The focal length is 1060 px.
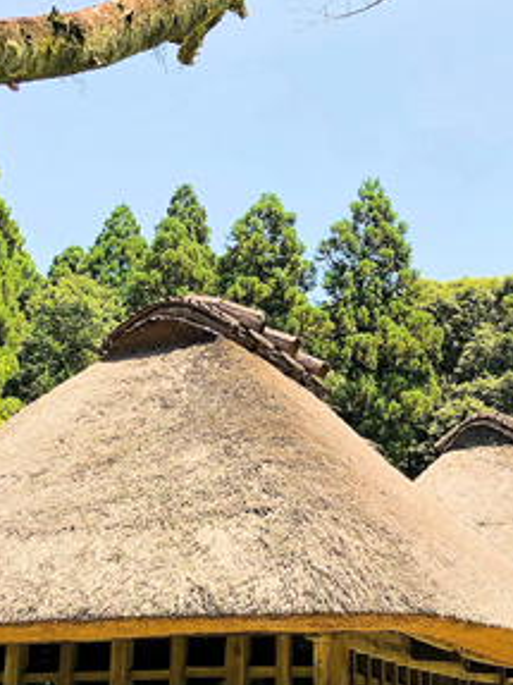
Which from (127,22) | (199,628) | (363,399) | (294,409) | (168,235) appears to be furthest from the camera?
(168,235)

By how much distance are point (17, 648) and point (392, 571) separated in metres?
3.66

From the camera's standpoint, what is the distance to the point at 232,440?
8.94 metres

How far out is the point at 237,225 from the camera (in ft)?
109

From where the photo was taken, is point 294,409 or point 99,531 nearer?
point 99,531

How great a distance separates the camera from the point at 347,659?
8.22 metres

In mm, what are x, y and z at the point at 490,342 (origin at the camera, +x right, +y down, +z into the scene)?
(7268, -1, 33153)

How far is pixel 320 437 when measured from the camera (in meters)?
9.45

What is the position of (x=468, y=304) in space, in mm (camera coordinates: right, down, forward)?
(7373, -1327, 37016)

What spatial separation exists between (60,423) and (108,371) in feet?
3.99

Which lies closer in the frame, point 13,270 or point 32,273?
point 13,270

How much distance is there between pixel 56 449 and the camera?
10.1 metres

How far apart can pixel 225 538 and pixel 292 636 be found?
1633mm

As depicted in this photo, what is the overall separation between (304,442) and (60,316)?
2435cm

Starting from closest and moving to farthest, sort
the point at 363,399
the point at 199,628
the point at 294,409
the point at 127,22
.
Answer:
1. the point at 127,22
2. the point at 199,628
3. the point at 294,409
4. the point at 363,399

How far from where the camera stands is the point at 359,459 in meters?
10.4

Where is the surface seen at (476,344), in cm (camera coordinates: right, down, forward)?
(686, 7, 3334)

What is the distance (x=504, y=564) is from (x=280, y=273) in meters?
21.9

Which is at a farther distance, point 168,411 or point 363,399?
point 363,399

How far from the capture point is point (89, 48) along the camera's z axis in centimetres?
302

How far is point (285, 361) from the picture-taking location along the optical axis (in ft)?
40.0

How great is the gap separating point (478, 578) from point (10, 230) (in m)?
26.3

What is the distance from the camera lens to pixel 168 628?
737cm
